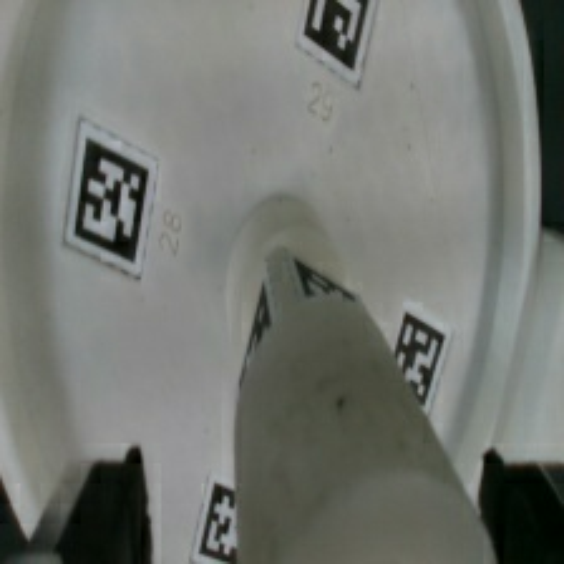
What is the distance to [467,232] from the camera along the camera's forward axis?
16.3 centimetres

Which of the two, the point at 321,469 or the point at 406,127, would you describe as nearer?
the point at 321,469

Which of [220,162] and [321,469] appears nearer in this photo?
[321,469]

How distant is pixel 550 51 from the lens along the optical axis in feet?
0.535

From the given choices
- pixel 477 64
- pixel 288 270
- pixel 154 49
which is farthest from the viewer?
pixel 477 64

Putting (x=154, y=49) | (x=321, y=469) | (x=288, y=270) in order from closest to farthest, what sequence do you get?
(x=321, y=469), (x=288, y=270), (x=154, y=49)

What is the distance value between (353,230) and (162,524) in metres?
0.101

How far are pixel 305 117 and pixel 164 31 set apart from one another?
50mm

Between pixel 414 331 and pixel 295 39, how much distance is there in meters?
0.083

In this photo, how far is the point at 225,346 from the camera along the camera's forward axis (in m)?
0.152

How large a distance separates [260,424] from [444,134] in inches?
4.40

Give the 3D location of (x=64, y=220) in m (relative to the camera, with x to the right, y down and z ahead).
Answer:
(-0.074, -0.011, 0.133)

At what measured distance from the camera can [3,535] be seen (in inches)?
6.11

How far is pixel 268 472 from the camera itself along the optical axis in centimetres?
6.8

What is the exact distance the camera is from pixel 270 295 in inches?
4.04

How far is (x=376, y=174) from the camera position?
15.2cm

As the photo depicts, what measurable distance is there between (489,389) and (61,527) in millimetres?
162

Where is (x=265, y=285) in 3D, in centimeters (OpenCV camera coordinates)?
(-0.6, 0.1, 11.0)

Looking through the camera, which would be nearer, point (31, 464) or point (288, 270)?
point (288, 270)

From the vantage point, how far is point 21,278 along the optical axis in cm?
13.1

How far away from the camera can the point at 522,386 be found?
16.5cm

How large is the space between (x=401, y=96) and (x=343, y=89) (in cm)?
2.3

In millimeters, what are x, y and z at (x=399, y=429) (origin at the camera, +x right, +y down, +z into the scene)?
(18, 14, 63)
